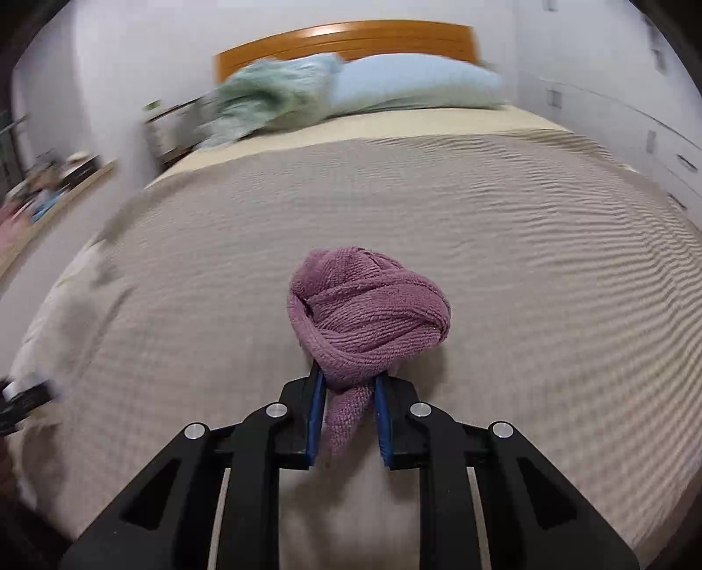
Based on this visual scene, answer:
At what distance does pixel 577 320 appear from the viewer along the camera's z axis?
0.156 metres

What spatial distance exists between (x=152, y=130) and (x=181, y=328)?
66.23 inches

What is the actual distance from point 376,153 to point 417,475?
50.7 cm

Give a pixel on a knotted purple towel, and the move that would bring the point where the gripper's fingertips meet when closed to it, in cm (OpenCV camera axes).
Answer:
[368, 316], offset (0.7, -2.7, -2.2)

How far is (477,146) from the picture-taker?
0.469 meters

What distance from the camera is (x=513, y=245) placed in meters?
0.228

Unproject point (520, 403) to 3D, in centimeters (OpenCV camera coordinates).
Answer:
(10.1, 6.6, 12.6)

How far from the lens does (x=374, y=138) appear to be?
0.562 m

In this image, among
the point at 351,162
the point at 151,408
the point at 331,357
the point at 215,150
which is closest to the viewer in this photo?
the point at 331,357

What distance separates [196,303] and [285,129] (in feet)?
2.836

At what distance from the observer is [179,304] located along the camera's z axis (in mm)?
223

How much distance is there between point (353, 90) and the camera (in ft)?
2.791

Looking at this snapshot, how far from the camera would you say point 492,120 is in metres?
0.704

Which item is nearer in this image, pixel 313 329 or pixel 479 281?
pixel 313 329

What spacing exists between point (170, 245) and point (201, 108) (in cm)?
164.2

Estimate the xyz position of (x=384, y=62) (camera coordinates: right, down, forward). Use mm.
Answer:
(155, -1002, 862)

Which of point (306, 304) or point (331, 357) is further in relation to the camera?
point (306, 304)

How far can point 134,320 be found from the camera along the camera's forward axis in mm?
217
